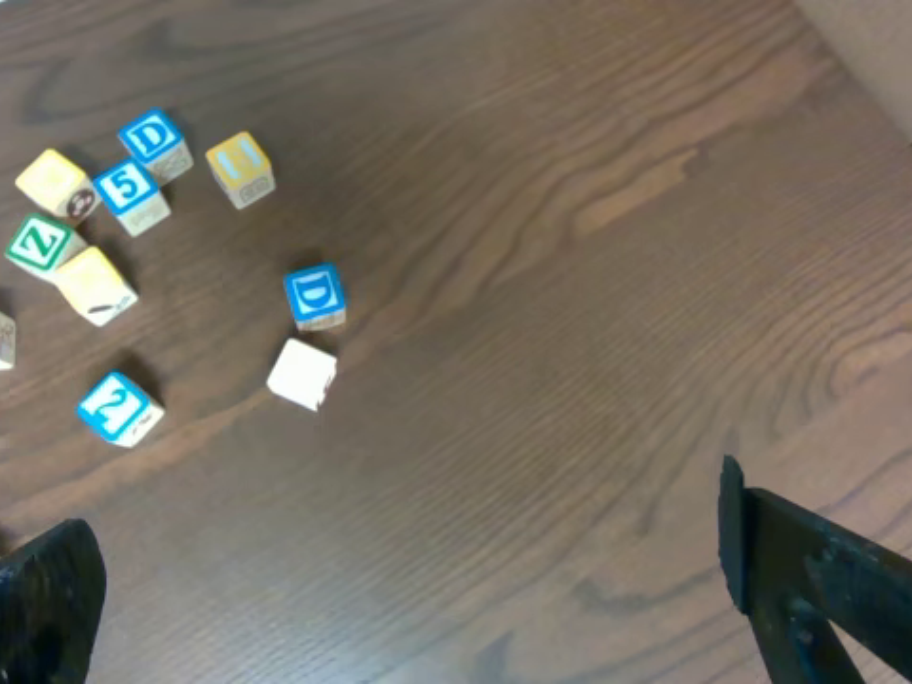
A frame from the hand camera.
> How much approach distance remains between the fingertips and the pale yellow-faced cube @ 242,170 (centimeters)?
Projected onto the approach axis, the distance from the fingertips to the pale yellow-faced cube @ 242,170 comes to 32.7 centimetres.
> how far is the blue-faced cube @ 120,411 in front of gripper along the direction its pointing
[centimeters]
Counting only the direction the gripper points, the blue-faced cube @ 120,411 is ahead of the jaw tips by 22.4 centimetres.
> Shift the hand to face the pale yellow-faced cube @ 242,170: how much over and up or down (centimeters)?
Before approaching the pale yellow-faced cube @ 242,170, the arm must first move 10.2 centimetres left and 0.7 centimetres up.
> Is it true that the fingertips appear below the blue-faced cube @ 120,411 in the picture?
Yes.
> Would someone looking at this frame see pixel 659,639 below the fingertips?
Yes.
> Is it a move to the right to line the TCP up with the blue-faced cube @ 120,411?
no
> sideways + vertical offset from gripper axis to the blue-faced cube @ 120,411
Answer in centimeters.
In the tool frame, pointing the fingers straight at the blue-faced cube @ 120,411 calls for a shift of 15.8 centimetres left and 10.9 centimetres down.
